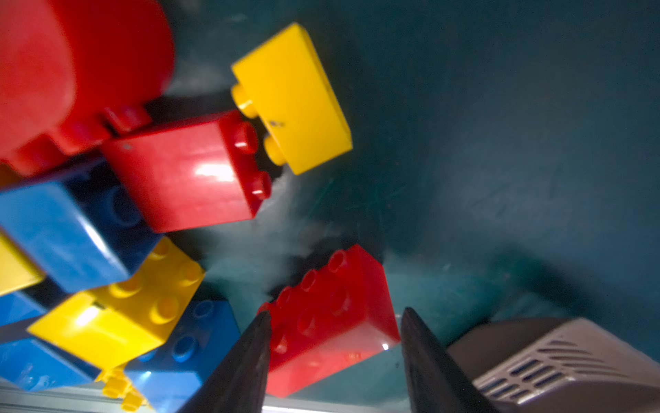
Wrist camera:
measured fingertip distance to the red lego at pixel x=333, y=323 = 1 cm
